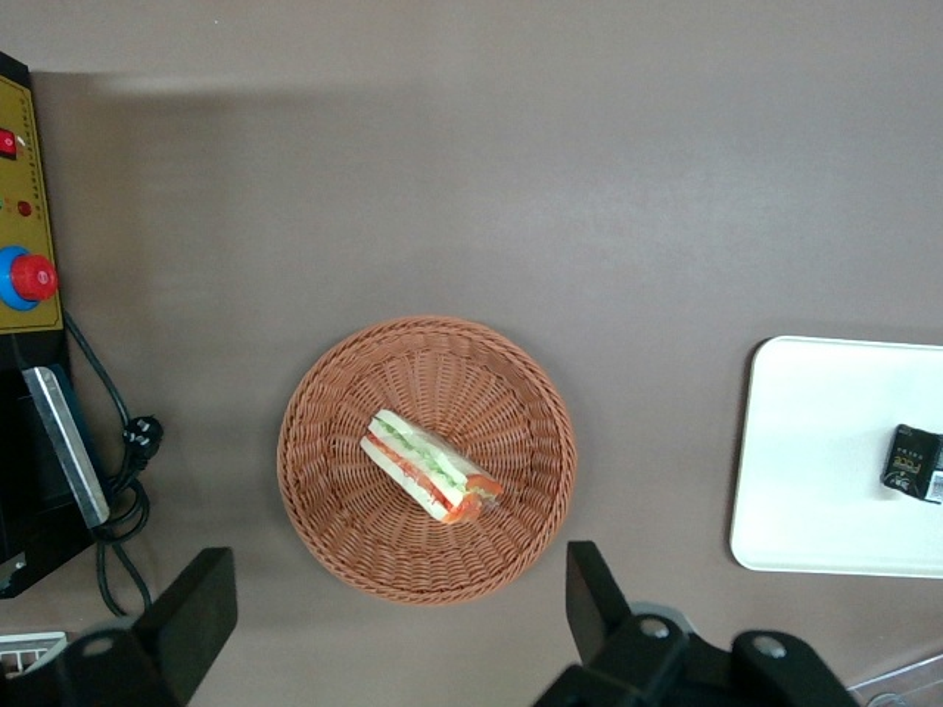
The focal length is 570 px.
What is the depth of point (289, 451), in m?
0.556
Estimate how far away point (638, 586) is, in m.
0.646
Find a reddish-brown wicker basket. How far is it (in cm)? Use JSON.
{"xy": [450, 374], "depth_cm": 59.5}
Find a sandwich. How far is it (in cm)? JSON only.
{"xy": [447, 485], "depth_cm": 50.0}
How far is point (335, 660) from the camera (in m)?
0.641
